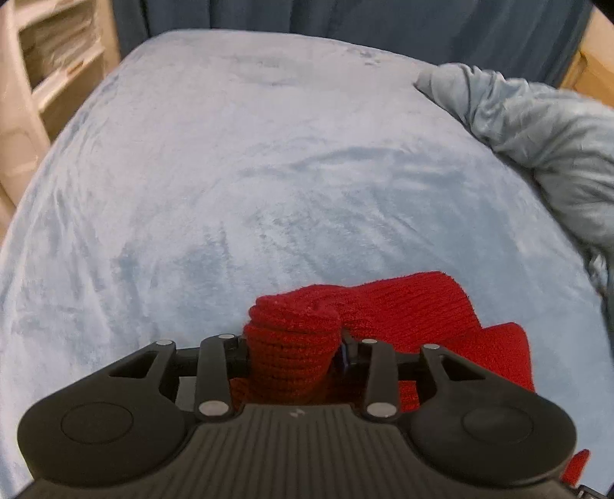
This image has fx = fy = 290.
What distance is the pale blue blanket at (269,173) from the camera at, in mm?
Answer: 351mm
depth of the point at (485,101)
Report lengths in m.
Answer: 0.512m
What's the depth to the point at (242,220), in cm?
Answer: 30.2cm
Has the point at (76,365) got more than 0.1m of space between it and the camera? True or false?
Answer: true
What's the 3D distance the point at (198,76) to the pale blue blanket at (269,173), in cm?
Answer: 35.7cm
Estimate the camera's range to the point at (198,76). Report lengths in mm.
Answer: 495mm
